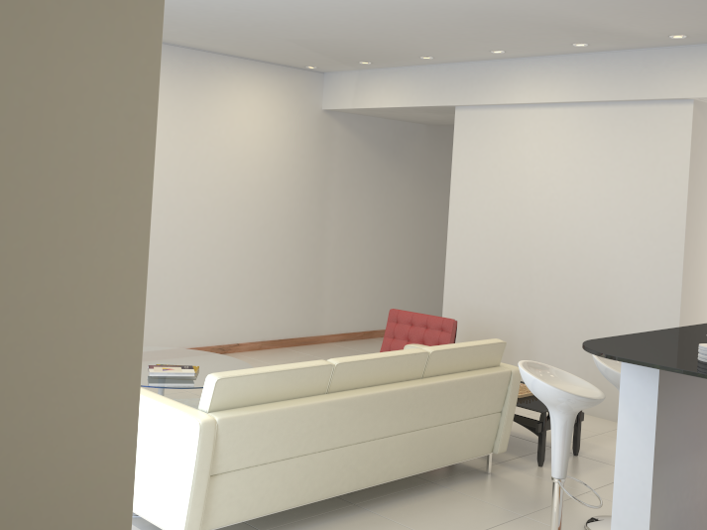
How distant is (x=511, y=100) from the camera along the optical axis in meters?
8.27

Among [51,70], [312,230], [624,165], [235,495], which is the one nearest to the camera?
[51,70]

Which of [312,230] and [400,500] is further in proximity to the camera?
[312,230]

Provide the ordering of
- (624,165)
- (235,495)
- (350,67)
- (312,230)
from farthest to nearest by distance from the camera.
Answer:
(312,230) > (350,67) > (624,165) > (235,495)

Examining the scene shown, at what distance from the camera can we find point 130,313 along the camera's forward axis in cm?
207

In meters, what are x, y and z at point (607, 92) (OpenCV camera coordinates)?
(2.21, -1.50, 7.55)

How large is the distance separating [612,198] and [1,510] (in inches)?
259

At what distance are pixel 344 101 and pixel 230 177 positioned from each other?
63.7 inches

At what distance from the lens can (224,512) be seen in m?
4.42

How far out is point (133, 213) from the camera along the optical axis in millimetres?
2040

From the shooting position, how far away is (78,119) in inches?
75.5

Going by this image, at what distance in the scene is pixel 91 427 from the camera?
2.03 meters

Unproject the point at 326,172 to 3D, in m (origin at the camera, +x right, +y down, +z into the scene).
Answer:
(-0.32, -1.10, 10.32)

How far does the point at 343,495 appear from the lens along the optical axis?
5.45m

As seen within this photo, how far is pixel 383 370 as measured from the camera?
508 cm

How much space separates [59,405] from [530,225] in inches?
265

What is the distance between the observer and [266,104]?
9580mm

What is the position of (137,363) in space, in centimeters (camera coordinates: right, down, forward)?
(-51, 23, 210)

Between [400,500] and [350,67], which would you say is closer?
[400,500]

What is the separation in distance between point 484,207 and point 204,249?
9.65 feet

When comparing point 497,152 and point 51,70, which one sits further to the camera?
point 497,152

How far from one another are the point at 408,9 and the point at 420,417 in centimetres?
294

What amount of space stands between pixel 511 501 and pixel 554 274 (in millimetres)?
3015
